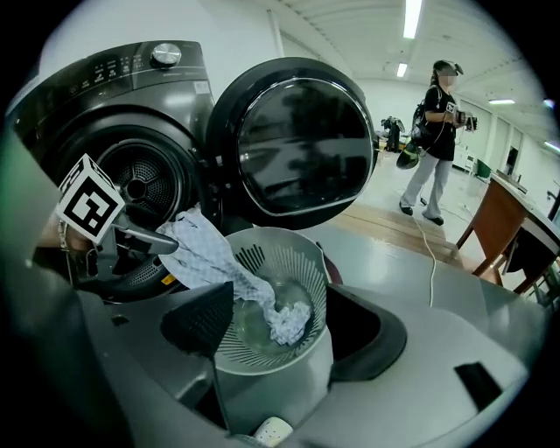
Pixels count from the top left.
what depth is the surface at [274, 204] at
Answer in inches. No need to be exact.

12in

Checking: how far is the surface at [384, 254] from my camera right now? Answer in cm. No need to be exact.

53cm

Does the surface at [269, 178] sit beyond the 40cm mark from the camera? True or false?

false

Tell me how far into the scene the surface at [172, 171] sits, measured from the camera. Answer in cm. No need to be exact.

55cm

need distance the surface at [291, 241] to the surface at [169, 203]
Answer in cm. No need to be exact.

70cm

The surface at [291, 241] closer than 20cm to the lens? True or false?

false

